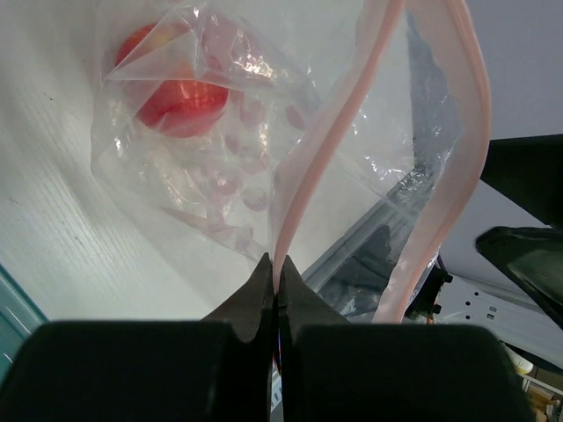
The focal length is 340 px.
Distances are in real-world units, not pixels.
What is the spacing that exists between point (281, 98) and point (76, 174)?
0.23 m

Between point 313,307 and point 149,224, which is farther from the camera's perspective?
point 149,224

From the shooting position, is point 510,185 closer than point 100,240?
Yes

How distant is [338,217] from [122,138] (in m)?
0.34

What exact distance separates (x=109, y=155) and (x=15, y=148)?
62mm

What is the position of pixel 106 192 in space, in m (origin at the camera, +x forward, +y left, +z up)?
(0.284, 0.148, 0.018)

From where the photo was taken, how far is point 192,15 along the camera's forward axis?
0.30 m

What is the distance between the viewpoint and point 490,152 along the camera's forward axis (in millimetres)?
165

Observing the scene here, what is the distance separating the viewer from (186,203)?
33.9cm

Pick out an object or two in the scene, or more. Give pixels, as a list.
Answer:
- zipper [305, 175]

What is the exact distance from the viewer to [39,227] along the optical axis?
25.6 cm

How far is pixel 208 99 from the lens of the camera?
306 millimetres

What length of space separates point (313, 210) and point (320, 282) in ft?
0.41

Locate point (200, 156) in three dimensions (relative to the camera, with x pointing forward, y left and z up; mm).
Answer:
(338, 81, 56)

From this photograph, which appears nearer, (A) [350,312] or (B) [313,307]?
(B) [313,307]

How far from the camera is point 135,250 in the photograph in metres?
0.31

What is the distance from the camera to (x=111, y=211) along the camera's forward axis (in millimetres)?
291

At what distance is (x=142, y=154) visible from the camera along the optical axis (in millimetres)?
297
